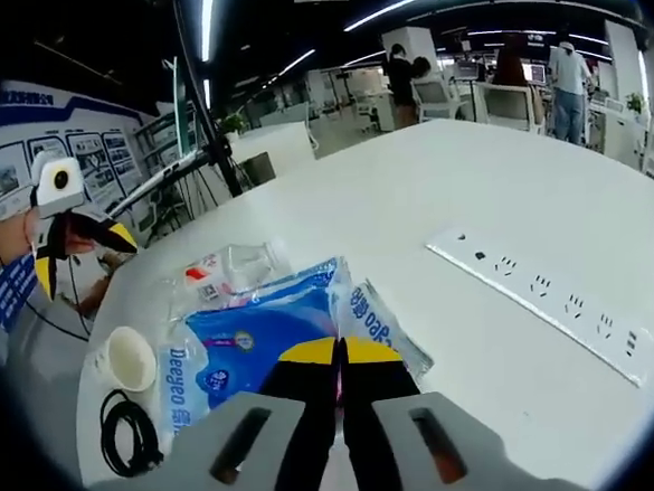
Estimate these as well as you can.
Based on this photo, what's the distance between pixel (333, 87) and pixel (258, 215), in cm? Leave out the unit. 515.1
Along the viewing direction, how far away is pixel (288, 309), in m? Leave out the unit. 0.139
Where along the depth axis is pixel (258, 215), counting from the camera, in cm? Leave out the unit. 42.6
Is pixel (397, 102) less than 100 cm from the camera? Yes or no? no
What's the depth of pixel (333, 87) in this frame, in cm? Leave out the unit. 431.9
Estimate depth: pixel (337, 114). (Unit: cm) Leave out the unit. 441.8
